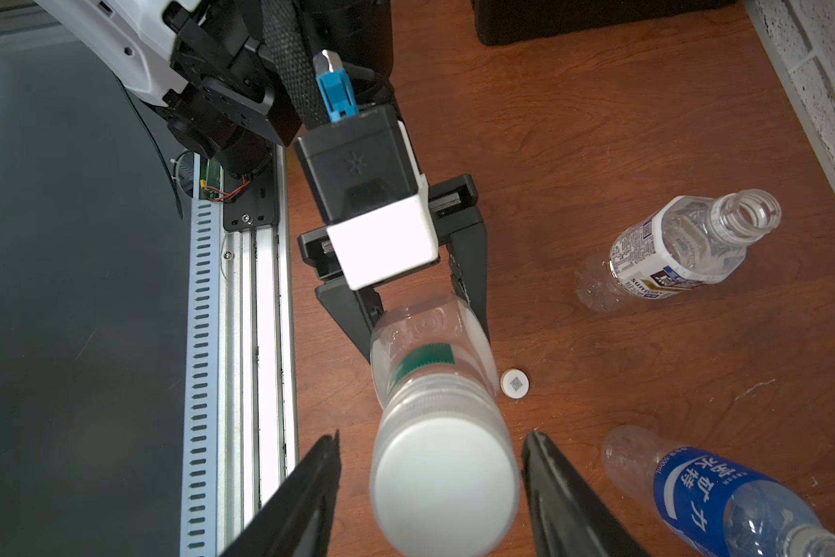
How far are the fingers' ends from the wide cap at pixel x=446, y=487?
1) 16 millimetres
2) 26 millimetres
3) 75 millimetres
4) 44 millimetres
1)
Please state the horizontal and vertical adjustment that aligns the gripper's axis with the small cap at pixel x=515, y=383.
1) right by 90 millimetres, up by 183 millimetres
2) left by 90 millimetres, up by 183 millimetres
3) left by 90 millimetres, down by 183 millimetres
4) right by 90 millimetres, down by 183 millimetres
4)
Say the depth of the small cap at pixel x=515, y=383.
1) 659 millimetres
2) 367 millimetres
2)
